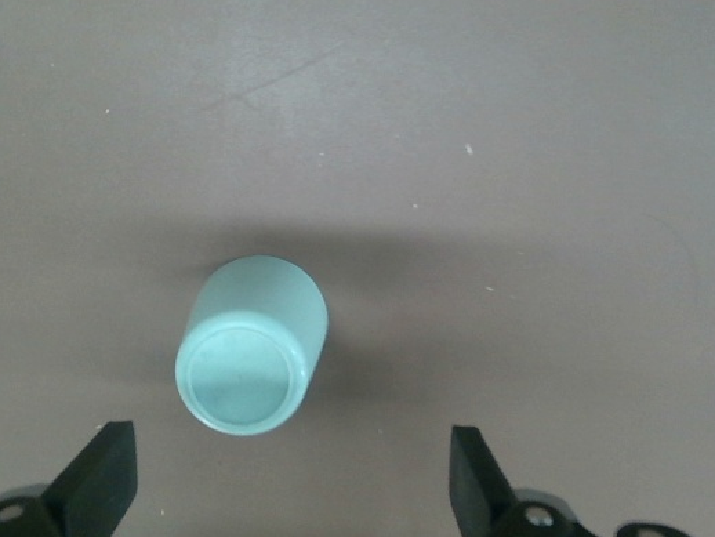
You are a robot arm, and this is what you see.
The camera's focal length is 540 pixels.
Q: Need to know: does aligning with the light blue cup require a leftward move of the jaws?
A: yep
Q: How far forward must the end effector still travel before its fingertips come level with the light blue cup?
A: ~0.058 m
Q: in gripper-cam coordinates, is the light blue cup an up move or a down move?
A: up
